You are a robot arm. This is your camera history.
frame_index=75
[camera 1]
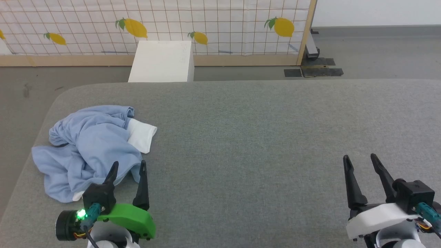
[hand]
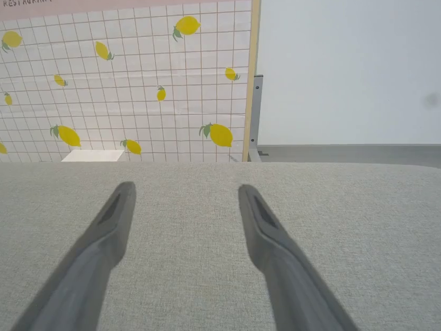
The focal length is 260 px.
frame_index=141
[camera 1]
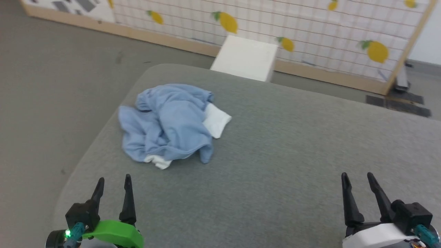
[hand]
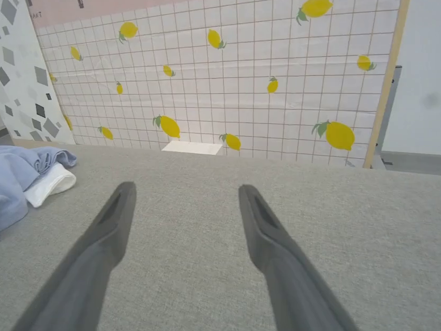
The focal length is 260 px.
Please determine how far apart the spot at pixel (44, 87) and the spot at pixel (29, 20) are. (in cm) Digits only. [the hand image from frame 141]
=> 26.1
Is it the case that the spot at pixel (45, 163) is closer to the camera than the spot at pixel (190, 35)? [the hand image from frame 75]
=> yes
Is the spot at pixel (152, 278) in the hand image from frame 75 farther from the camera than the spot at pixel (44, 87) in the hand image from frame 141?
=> no
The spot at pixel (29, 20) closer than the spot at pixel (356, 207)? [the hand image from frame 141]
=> no
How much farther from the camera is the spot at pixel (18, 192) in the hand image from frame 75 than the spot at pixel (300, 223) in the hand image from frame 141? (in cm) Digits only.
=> 6.4
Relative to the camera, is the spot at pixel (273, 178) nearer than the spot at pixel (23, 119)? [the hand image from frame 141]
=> yes
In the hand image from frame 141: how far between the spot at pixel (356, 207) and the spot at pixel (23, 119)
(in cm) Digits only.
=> 145.2
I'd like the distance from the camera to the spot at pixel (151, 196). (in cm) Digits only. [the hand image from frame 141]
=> 31.8
